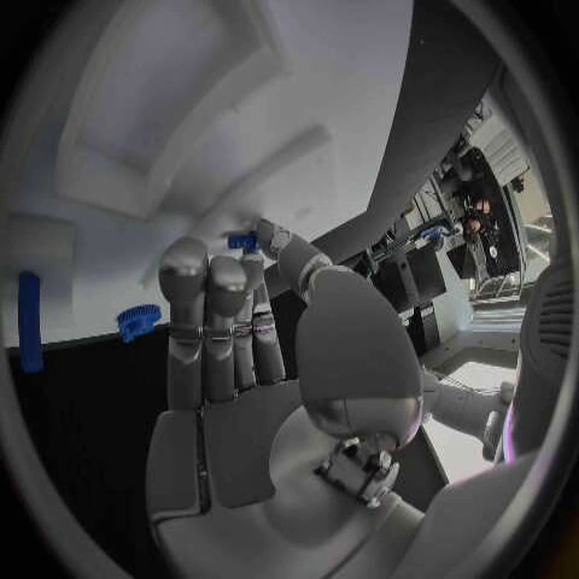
Q: Need to know the nearer one: the surface at column 156, row 220 or the surface at column 329, row 197.
A: The surface at column 156, row 220
Q: Quick sanity check: the surface at column 335, row 217 more than 40 cm out from the camera?
A: No
Q: Let me know the depth of the surface at column 356, row 161. In centimeters, please.
A: Around 10.1 cm
Q: The surface at column 200, row 206 is how far from the camera (centimeters)?
A: Around 8.5 cm
Q: Which is at less depth: the surface at column 319, row 145 or the surface at column 344, row 222?
A: The surface at column 319, row 145
Q: Roughly how far is the surface at column 356, row 161 from the surface at column 335, row 217 in the actual scene (centimeters)?
A: Around 8.3 cm
